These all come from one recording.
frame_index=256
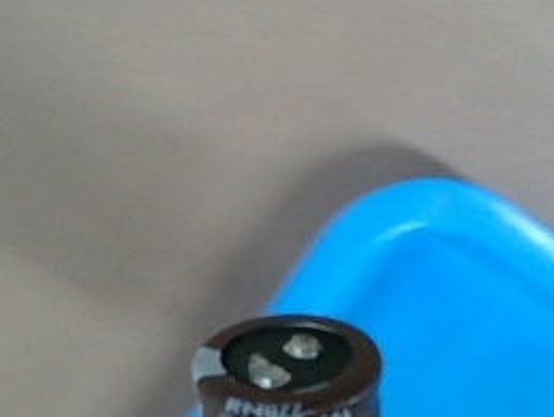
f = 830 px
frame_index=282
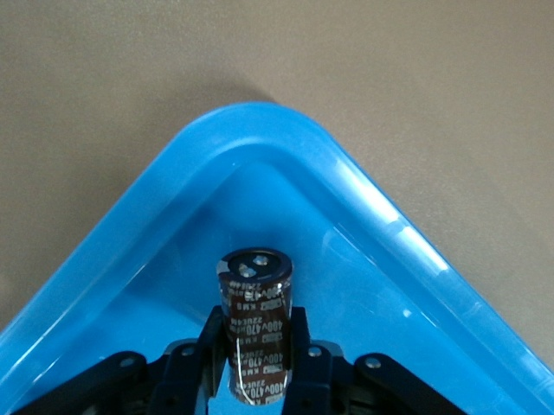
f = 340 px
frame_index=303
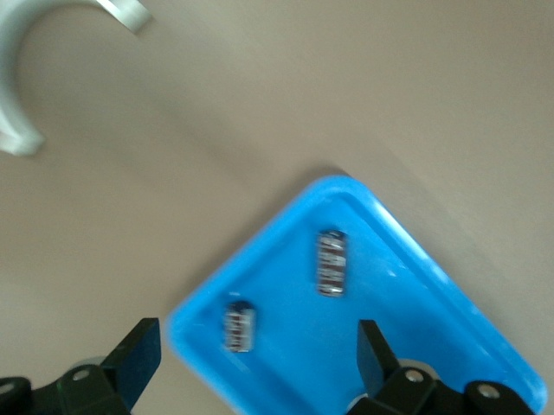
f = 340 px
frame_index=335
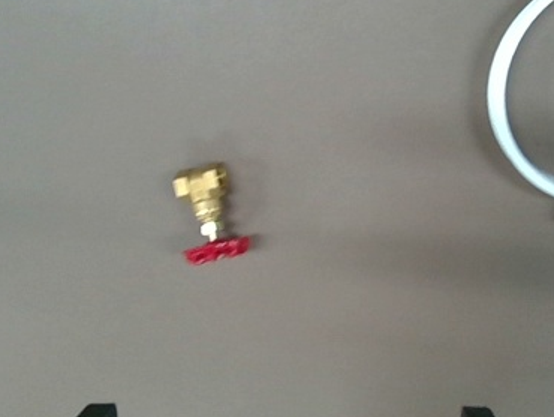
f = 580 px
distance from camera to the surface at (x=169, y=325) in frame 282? 162 millimetres
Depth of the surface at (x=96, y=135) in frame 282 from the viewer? 137 millimetres
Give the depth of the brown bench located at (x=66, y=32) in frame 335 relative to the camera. 456 millimetres
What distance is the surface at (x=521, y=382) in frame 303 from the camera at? 336 millimetres
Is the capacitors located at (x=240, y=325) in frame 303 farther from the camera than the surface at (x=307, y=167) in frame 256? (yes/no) Yes
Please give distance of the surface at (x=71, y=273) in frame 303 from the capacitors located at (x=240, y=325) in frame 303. 208 millimetres
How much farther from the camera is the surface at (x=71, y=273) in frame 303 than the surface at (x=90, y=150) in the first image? 123 millimetres
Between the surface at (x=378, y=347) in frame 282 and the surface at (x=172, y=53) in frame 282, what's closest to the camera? The surface at (x=172, y=53) in frame 282
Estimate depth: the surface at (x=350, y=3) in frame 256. 244 millimetres
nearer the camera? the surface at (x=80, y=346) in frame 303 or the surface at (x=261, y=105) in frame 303 The surface at (x=261, y=105) in frame 303
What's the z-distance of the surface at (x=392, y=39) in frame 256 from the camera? 246 millimetres
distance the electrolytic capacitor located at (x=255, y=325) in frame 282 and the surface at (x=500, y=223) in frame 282 127 millimetres
